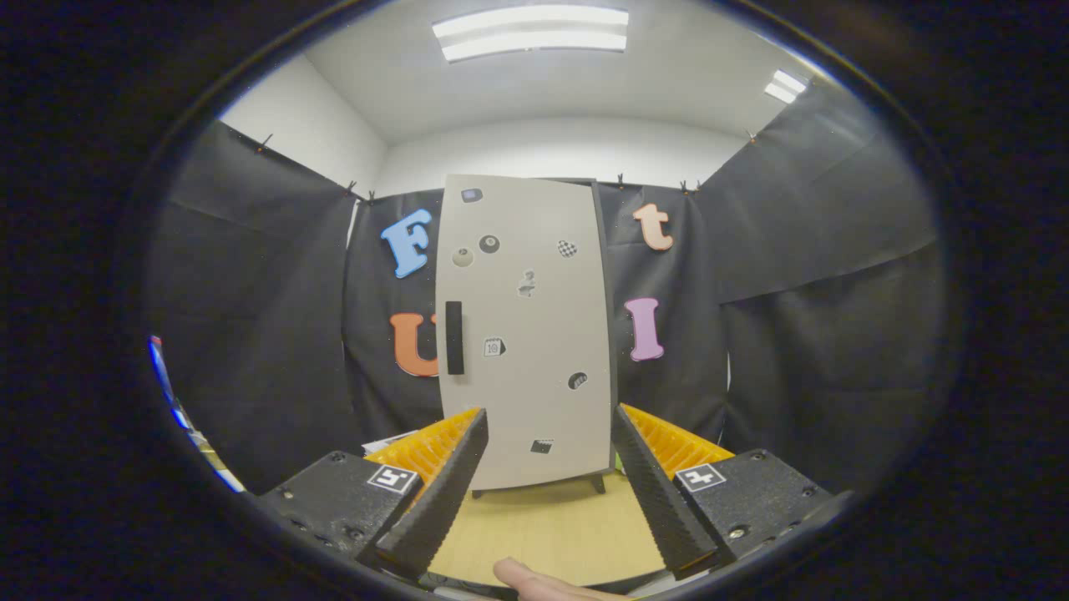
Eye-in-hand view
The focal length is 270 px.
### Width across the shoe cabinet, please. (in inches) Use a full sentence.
The width across the shoe cabinet works out to 12.9 inches.

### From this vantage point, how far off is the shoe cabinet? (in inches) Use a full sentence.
From the look of it, the shoe cabinet is 19.3 inches from the camera.

